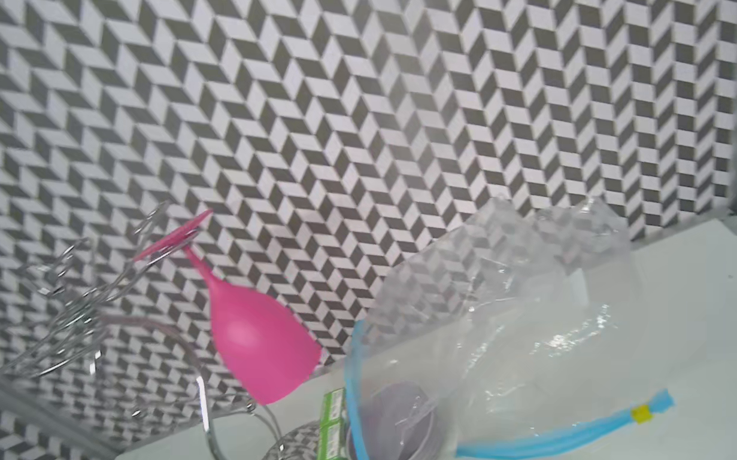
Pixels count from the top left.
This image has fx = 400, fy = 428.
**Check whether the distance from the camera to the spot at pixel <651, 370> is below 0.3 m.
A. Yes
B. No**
B

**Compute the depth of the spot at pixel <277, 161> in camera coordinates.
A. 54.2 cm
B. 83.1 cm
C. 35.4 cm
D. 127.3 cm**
A

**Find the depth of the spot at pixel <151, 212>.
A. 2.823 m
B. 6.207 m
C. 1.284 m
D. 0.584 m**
D

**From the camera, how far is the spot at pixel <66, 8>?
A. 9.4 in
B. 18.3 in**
B

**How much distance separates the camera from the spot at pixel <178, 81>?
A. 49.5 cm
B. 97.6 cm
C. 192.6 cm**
A

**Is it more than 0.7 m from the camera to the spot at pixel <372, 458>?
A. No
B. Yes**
A

